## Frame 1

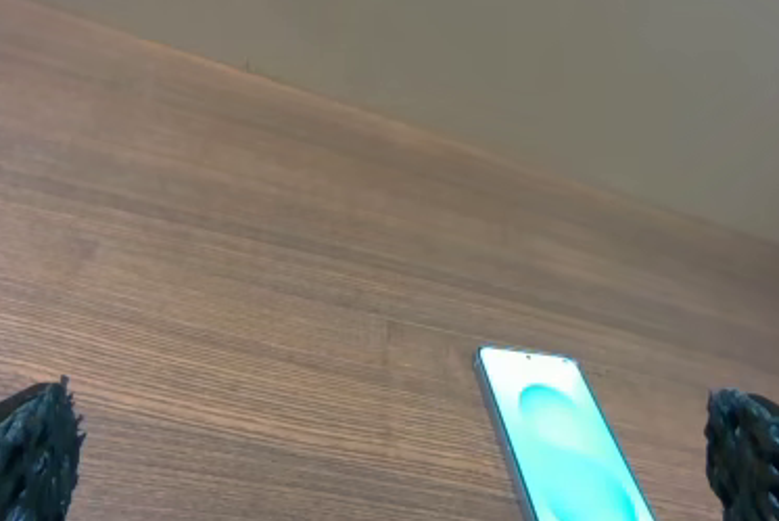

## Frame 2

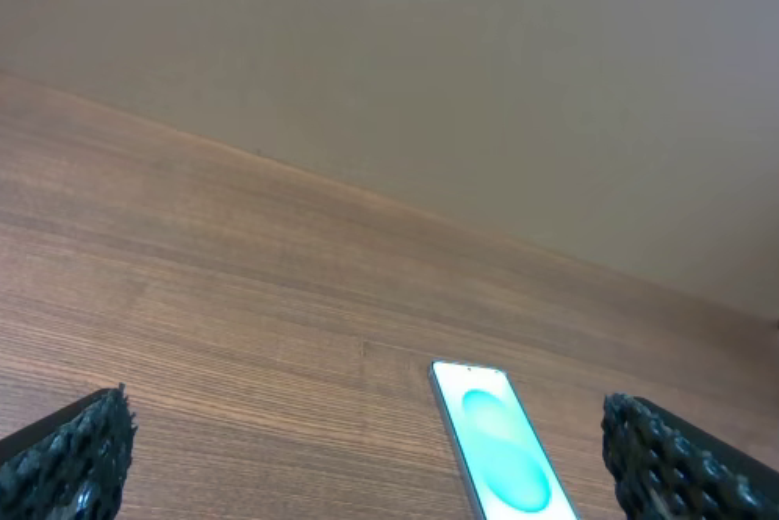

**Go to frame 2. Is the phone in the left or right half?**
Right.

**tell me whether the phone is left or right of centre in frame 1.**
Right.

